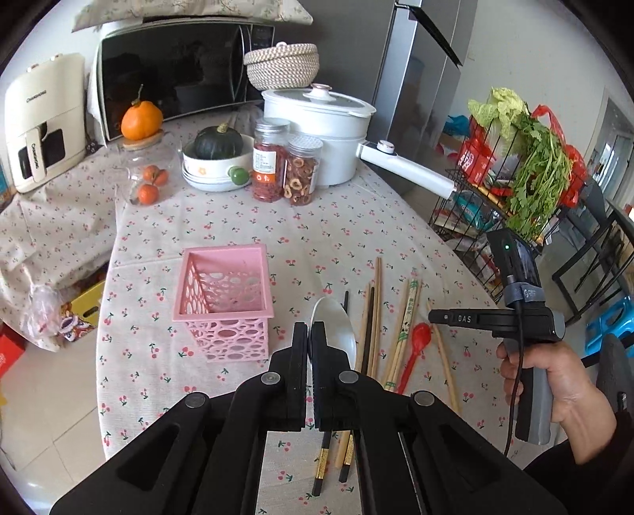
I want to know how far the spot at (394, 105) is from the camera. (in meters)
about 0.536m
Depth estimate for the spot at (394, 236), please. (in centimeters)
about 42.4cm
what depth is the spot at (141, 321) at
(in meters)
about 0.242m
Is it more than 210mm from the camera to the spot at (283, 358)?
no
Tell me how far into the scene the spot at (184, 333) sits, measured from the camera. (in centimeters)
about 24.8cm
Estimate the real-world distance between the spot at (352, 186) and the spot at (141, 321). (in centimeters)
about 48.0cm
